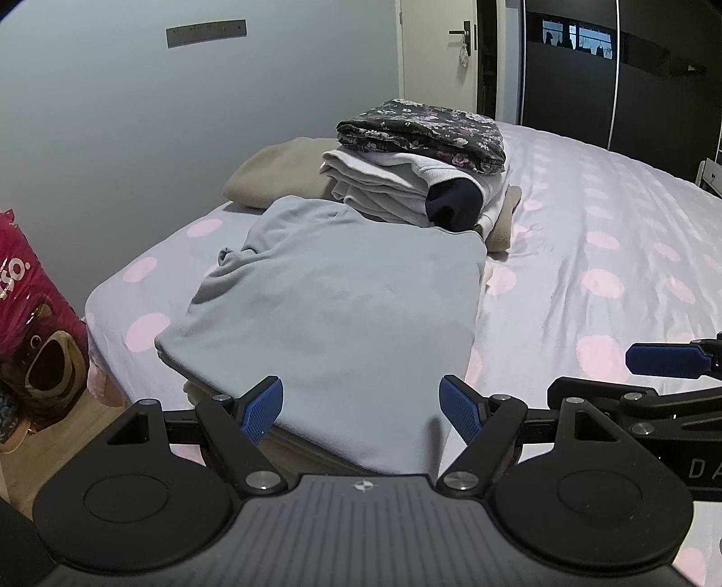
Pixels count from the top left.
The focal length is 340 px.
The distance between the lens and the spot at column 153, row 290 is 17.4 inches.
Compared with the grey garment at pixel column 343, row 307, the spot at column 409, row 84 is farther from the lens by 78.9 inches.
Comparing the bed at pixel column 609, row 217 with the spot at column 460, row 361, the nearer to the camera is the spot at column 460, row 361.
